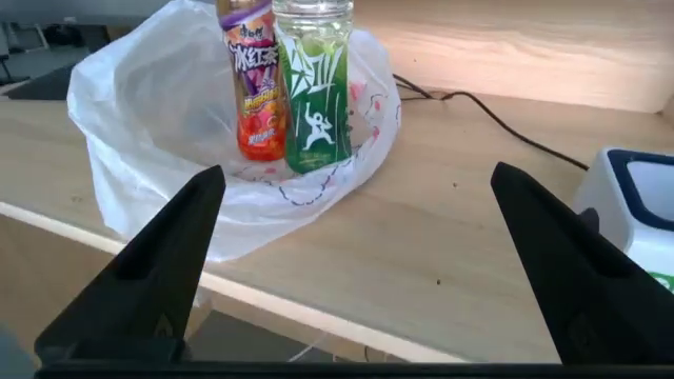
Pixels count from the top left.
1. depth check: point <262, 98> beyond point <101, 144>?
yep
2. How far is point <276, 274> from point <501, 280>? (in centimetres) Just the number.
18.8
3. In three-dimensional space, how far apart are point <101, 144> and point <335, 146>? (in centimetres) Just the number.
21.9
4. Tell me how far into the scene point <335, 146> sits, measured from the camera. (in centimetres) Just the number.
36.9
5. Tell me the distance from the viewpoint to point <501, 280>. (in centimetres) Just the number.
29.2
6. From the camera, how far is point <473, 253>? (in centimetres) Just the number.
31.7
7. Depth to point <276, 274>, please. (in centimetres) Just the number.
29.0
